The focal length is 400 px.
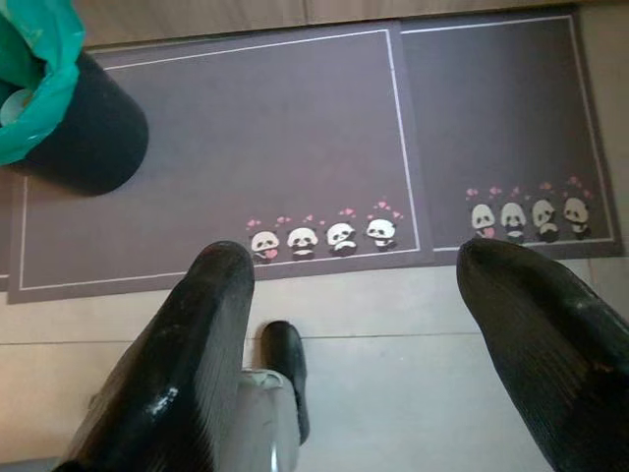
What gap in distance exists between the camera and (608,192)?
66.0cm

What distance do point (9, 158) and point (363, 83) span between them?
0.55 meters

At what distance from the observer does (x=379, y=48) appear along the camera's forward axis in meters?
0.73

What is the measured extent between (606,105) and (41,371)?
1075 millimetres

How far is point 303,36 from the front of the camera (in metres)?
0.75

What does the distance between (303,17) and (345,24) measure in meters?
0.08

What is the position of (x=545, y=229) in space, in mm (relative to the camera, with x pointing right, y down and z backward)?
(378, -4, -657)

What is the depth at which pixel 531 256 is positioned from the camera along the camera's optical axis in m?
0.08

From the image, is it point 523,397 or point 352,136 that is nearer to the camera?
point 523,397

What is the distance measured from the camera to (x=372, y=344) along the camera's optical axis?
0.65 m

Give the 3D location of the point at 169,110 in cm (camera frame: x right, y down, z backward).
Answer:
(-27.5, -22.6, -74.2)

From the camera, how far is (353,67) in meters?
0.73

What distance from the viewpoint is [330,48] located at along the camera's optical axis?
2.422 ft

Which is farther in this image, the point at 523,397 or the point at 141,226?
the point at 141,226

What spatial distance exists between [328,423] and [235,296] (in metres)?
0.62

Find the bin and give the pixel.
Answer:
[74,127]

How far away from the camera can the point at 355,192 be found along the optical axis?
2.253 ft

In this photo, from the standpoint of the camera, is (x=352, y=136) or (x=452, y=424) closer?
(x=452, y=424)
